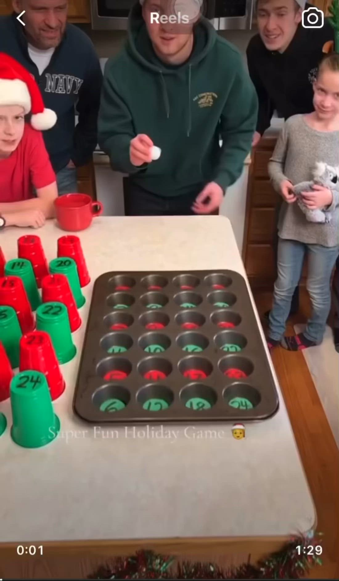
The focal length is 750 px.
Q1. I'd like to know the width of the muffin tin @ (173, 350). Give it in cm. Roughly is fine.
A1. It measures about 24 cm.

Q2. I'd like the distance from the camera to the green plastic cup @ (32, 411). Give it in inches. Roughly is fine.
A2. I'd estimate 43 in.

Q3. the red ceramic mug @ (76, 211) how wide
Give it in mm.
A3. Maybe 104 mm.

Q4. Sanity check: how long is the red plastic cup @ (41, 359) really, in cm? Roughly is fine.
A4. Probably 11 cm.

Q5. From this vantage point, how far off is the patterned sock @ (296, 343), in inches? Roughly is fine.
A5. I'd estimate 97 in.

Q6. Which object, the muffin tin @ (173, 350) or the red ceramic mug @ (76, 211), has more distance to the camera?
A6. That's the red ceramic mug.

